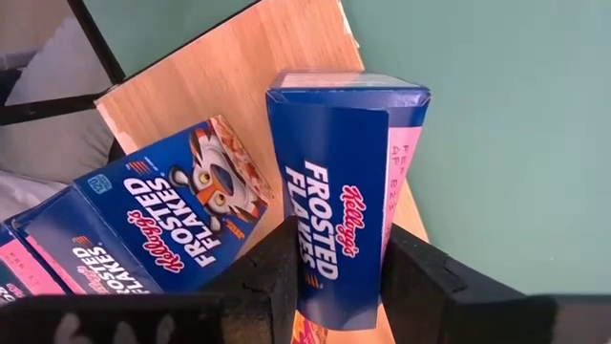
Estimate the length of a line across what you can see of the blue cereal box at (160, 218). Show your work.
Physical span ≈ 12.3 cm
Opposite edges: (64, 282), (250, 160)
Apparent span = √((250 − 64)² + (282 − 160)²) = 222 px
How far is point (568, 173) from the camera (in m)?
0.221
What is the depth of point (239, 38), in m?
0.192
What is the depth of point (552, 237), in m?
0.241
